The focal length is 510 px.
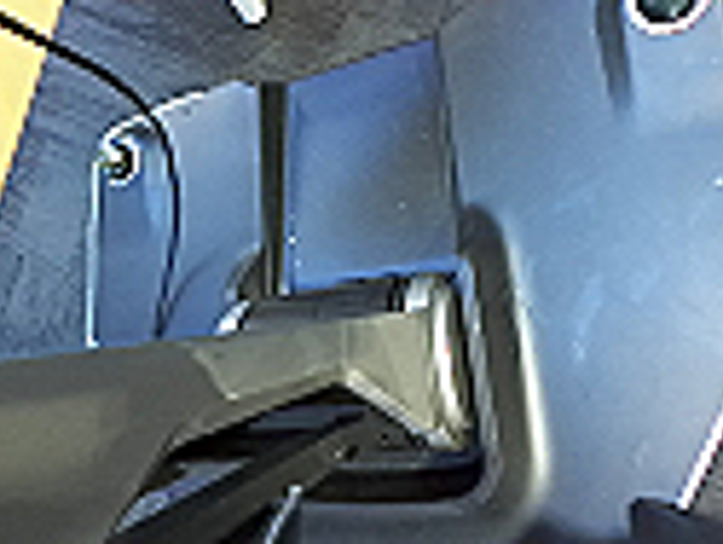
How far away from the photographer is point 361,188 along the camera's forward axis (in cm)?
49.2

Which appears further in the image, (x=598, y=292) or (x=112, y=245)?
(x=112, y=245)

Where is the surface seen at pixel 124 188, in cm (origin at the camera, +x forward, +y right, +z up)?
(58.6, -27.0, 9.6)

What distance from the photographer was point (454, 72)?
45.6 centimetres

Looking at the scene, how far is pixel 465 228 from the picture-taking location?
1.380 ft

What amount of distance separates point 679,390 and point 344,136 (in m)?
0.365

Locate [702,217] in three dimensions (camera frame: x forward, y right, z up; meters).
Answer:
(0.344, 0.239, 0.039)

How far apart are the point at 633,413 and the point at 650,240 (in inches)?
4.85

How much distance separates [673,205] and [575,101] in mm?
116

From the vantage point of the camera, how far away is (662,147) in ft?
1.209

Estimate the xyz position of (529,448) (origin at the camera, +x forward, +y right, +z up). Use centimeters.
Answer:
(36.0, 12.2, -12.8)

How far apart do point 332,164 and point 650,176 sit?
286 mm

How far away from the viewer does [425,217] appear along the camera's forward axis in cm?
45.6

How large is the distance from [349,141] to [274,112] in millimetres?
92

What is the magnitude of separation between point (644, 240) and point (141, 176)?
0.512 metres

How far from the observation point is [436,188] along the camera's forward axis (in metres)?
0.456

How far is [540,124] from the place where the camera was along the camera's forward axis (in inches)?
16.24

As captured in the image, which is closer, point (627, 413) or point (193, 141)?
point (627, 413)

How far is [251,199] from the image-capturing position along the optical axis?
517 mm

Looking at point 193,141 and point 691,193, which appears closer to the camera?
point 691,193

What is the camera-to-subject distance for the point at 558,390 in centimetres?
35.9
